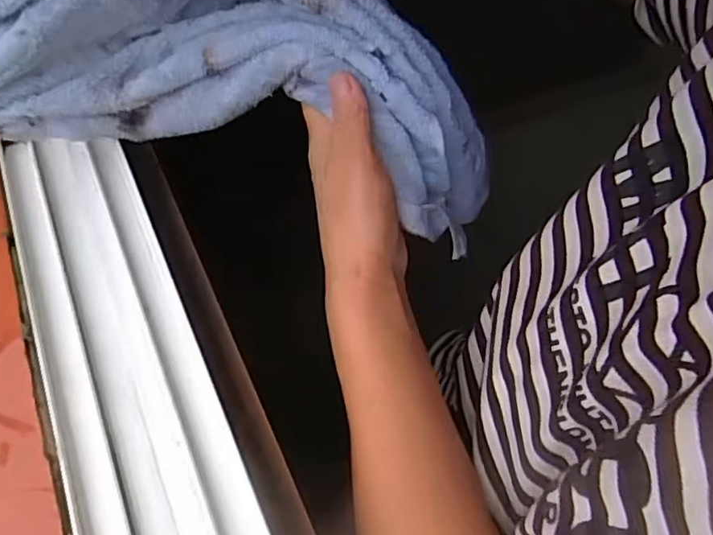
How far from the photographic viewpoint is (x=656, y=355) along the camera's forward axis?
0.700ft

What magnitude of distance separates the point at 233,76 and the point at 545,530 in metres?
0.277

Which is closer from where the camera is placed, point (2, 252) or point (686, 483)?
point (686, 483)

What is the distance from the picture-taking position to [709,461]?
180 mm

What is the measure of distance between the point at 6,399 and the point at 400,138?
0.800ft

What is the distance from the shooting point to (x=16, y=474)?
0.268m

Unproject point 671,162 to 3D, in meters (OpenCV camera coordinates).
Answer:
(0.136, -0.045, 0.249)

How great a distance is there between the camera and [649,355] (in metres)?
0.215

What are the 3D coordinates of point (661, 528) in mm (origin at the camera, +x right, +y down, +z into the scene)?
(97, 83, 192)

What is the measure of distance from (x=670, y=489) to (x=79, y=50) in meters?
0.344

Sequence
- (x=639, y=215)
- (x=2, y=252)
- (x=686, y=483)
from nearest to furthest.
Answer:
(x=686, y=483)
(x=639, y=215)
(x=2, y=252)

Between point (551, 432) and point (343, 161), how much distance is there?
0.542 feet

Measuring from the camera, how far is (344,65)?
32.7 centimetres

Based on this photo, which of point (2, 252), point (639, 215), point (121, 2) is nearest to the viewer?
point (639, 215)

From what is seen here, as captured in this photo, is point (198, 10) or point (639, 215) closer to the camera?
point (639, 215)

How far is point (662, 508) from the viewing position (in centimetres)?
19.2

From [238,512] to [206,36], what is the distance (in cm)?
25.3

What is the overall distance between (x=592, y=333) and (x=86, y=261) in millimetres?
264

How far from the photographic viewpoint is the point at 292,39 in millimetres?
323

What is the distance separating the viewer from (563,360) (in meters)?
0.266

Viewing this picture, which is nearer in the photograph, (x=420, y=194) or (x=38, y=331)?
(x=38, y=331)

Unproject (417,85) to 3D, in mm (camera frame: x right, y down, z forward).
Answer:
(36, -107, 342)

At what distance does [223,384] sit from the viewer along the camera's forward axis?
1.079 ft
